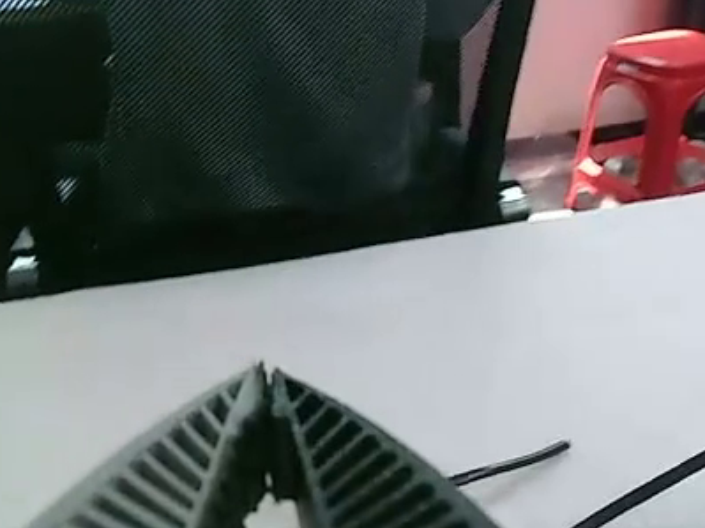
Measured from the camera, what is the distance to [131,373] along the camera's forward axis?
0.453 metres

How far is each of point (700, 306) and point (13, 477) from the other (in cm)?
36.1

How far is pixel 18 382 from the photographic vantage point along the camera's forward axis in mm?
461

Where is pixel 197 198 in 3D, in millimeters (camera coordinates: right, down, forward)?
(-133, -56, 676)

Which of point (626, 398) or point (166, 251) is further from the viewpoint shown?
point (166, 251)

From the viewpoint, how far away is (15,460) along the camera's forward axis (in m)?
0.399

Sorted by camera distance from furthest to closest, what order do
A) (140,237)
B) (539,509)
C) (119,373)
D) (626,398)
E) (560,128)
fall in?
(560,128)
(140,237)
(119,373)
(626,398)
(539,509)

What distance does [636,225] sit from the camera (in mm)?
523

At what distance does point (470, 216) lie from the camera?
73.9cm

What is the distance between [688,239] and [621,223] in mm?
44

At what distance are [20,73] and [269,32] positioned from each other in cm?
19.1

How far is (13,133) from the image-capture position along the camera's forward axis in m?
0.617

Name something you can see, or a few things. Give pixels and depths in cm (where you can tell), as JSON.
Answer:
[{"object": "red stool", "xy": [668, 115], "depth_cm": 173.3}, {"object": "black mesh chair", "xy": [260, 78]}]

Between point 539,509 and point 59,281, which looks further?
point 59,281

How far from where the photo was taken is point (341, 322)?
1.547 ft

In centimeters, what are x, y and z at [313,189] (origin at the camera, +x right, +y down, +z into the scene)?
(-3.4, -6.5, 69.4)

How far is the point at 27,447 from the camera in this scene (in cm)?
40.6

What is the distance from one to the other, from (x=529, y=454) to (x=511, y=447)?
0.013m
